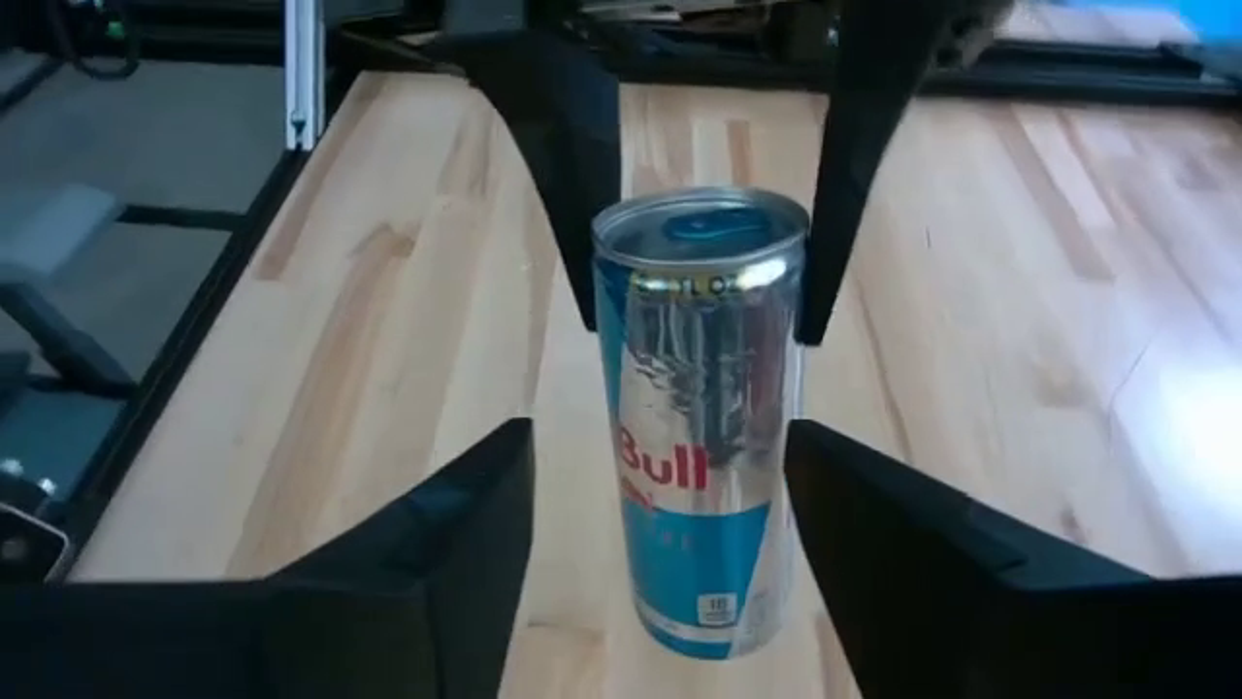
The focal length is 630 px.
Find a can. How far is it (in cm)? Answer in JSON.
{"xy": [701, 447], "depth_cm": 14.7}
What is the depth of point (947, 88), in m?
0.516
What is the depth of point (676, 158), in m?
0.459
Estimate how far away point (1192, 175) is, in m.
0.459
